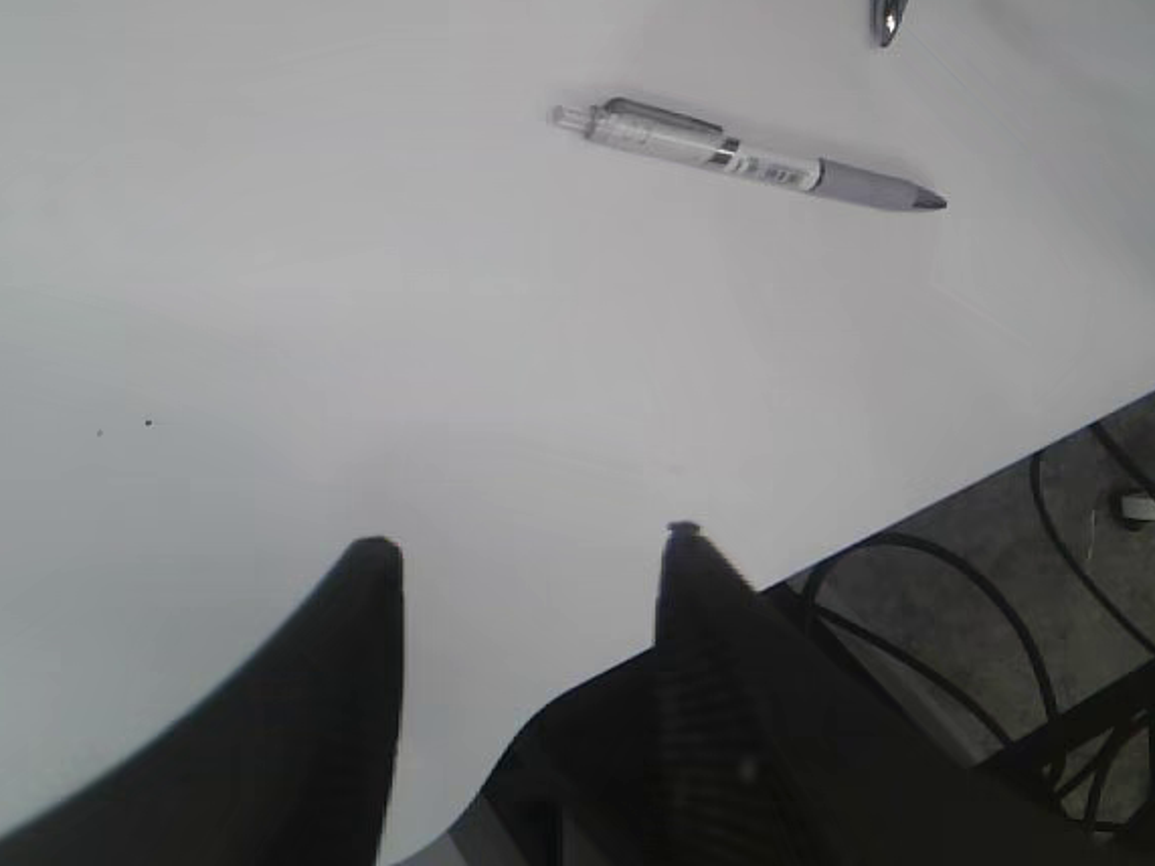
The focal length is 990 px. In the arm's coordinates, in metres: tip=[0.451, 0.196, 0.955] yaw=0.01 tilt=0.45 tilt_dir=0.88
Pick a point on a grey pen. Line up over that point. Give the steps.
Grey pen: at (628, 126)
Where the gripper would land: (341, 432)
Gap right in the picture ≈ 0.089 m
Gap up in the picture ≈ 0.097 m
Picture right, in the arm's axes = (cos(yaw), sin(yaw)) = (cos(0.01), sin(0.01)) = (1.000, 0.010)
Picture up, in the arm's axes = (-sin(yaw), cos(yaw)) = (-0.010, 1.000)
Move = gap right × picture right + gap up × picture up = 0.089 × (1.000, 0.010) + 0.097 × (-0.010, 1.000) = (0.088, 0.098) m
New position = tip + move = (0.451, 0.196) + (0.088, 0.098) = (0.539, 0.294) m
Distance to move = √(0.088² + 0.098²) = 0.132 m
Lined up before the move (within 0.02 m)? 0.132 ≥ 0.02, so no
